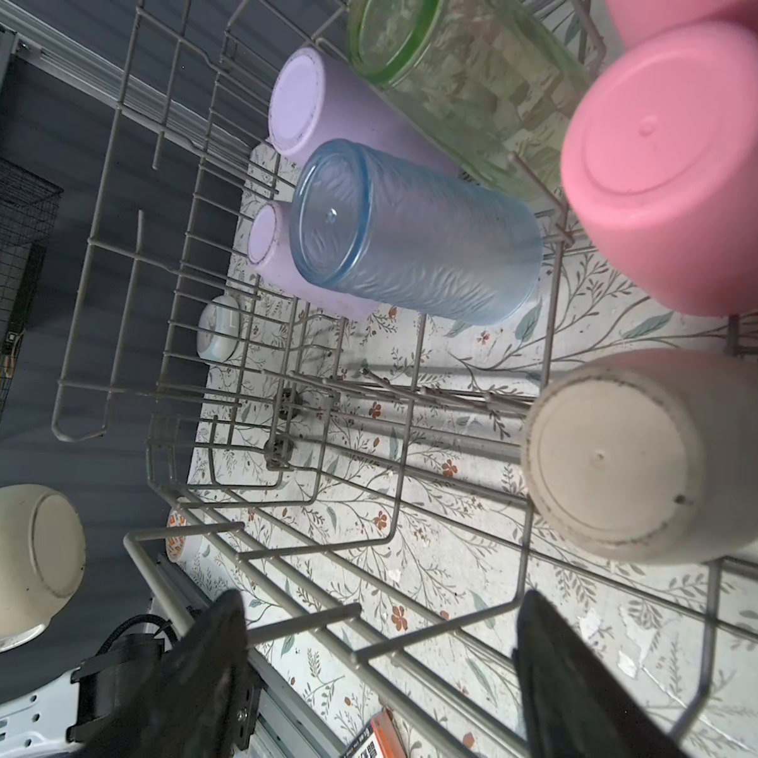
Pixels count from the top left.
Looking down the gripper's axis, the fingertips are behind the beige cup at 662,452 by 2.6cm.
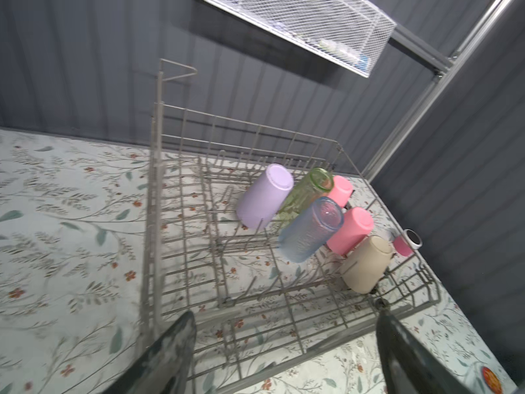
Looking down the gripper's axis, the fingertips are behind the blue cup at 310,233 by 27.6cm.
